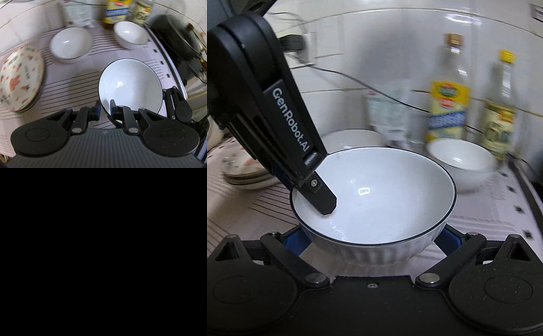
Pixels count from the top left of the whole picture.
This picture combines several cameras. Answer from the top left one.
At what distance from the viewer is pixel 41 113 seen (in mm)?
208

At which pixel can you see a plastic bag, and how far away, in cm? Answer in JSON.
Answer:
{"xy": [77, 13], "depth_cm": 24.1}

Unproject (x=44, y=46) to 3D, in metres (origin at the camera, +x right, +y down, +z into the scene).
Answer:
(-0.210, -0.123, 0.273)

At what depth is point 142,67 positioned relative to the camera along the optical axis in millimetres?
185

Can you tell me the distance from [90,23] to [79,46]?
10.7 cm

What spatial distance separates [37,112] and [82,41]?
243 mm

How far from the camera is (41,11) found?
20.8 cm

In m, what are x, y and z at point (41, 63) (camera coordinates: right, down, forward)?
(-0.163, -0.048, 0.210)

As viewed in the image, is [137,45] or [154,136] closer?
[154,136]

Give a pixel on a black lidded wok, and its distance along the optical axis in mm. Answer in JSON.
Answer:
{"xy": [178, 35], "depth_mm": 274}

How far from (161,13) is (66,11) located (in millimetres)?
474

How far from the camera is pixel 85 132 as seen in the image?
61mm

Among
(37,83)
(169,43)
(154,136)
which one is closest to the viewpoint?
(154,136)

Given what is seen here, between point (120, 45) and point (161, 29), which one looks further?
point (161, 29)

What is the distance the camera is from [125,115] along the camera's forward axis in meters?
0.081

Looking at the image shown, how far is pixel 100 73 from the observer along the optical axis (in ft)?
0.884

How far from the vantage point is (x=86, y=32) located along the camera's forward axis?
0.806 ft

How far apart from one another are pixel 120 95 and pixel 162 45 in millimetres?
344

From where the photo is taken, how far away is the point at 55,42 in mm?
229
